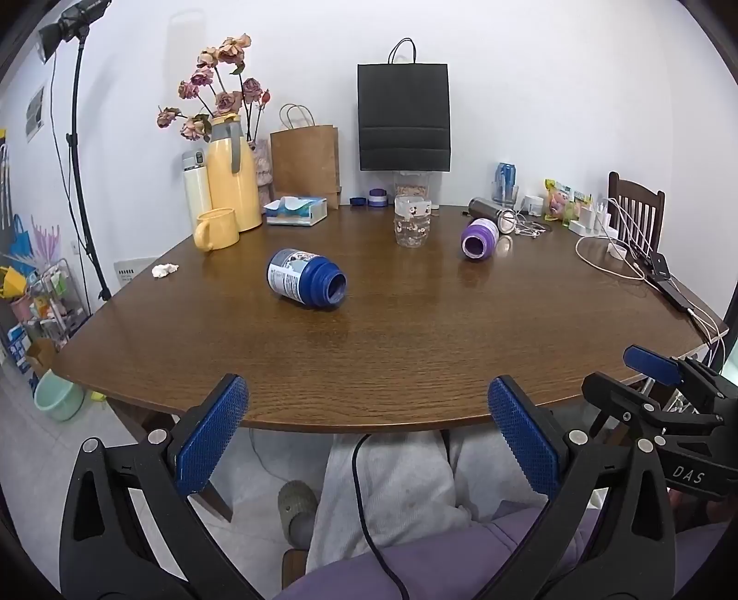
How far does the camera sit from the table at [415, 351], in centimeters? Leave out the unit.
28.5

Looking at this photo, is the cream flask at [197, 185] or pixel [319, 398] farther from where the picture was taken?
cream flask at [197, 185]

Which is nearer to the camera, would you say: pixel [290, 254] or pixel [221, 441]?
pixel [221, 441]

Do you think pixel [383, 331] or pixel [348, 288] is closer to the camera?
pixel [383, 331]

